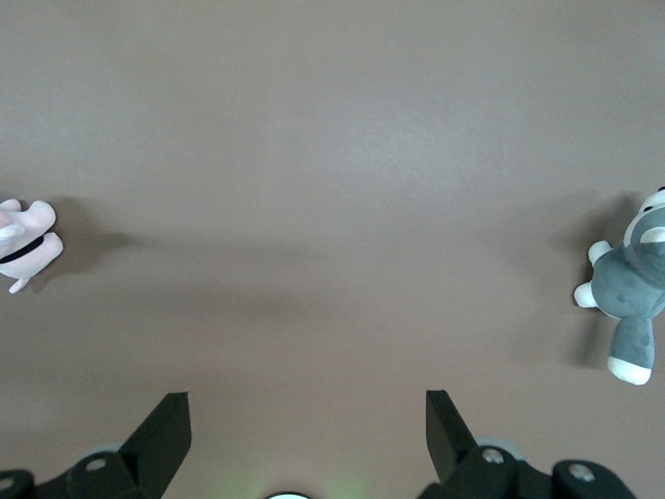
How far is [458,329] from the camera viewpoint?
26.34 inches

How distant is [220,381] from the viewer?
26.75 inches

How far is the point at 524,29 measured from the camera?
1.962ft

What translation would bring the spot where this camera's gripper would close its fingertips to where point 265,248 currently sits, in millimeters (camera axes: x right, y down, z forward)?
(-101, -63, 482)

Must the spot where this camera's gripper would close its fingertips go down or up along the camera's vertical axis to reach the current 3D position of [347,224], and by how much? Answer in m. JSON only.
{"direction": "up", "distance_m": 0.103}

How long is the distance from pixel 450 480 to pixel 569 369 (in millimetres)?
713

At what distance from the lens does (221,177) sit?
62.8 centimetres

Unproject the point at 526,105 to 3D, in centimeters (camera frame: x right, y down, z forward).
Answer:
(29.5, -22.4, 61.5)

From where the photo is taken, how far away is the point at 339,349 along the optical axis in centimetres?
67.3

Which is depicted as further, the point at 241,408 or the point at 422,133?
the point at 241,408

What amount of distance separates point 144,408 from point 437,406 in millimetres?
695

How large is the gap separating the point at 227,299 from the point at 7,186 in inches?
15.14

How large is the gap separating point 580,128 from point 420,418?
0.54m

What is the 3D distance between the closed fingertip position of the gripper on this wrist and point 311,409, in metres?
0.57

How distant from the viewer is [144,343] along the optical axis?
26.32 inches

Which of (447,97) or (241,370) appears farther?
(241,370)

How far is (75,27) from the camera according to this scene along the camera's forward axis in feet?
1.95

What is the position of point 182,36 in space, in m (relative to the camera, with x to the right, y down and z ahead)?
(-0.228, -0.320, 0.596)

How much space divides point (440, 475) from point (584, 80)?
2.235ft

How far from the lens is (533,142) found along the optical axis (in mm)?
624

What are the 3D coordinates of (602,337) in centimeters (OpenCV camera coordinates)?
(45.2, 14.6, 67.4)

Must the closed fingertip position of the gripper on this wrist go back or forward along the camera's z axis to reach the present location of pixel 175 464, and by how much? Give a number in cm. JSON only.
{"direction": "back", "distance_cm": 3.0}

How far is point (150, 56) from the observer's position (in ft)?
1.97

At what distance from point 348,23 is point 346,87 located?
0.303 feet

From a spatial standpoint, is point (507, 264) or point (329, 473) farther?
point (329, 473)
